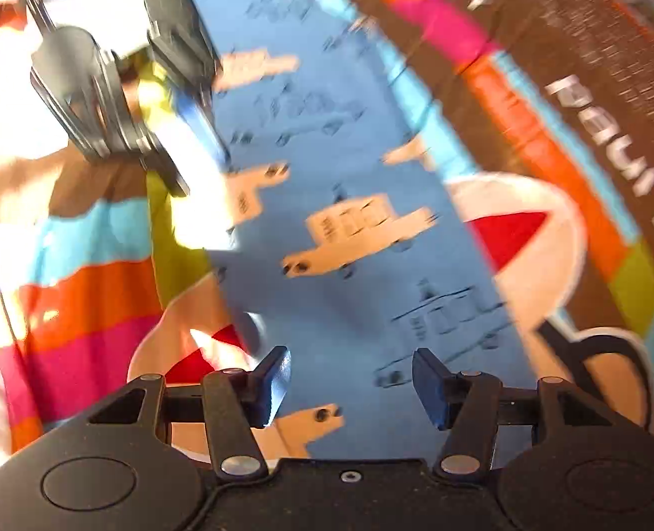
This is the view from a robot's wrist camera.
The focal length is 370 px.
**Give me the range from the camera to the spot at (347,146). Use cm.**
26.7 cm

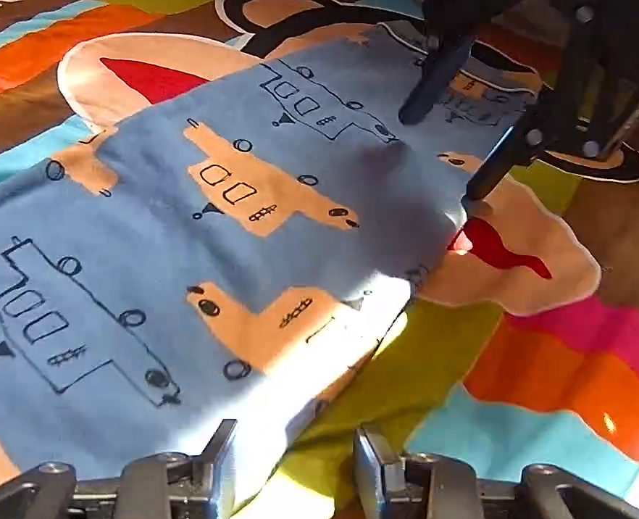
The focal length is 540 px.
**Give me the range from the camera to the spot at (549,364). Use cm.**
19.5 cm

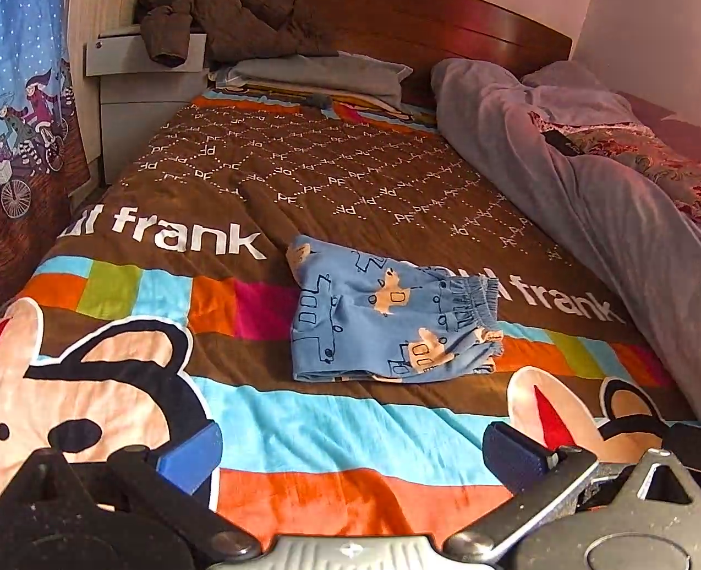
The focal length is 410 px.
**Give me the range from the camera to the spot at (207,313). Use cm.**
41.2 cm

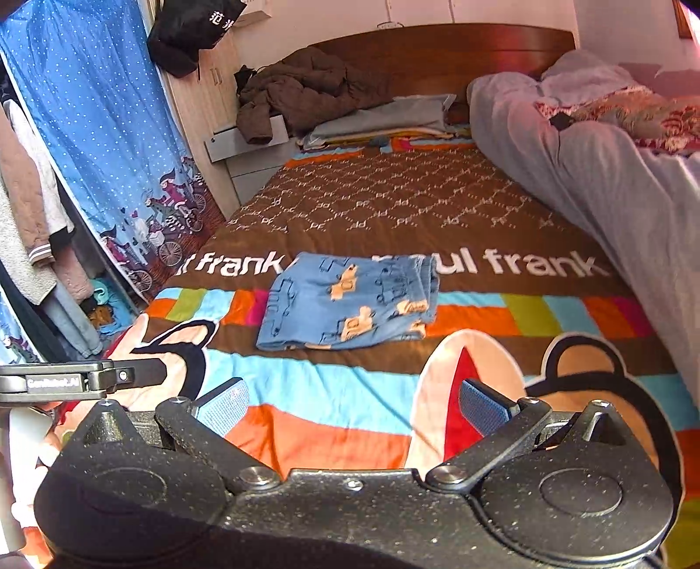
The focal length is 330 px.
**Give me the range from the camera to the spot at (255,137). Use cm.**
118.5 cm

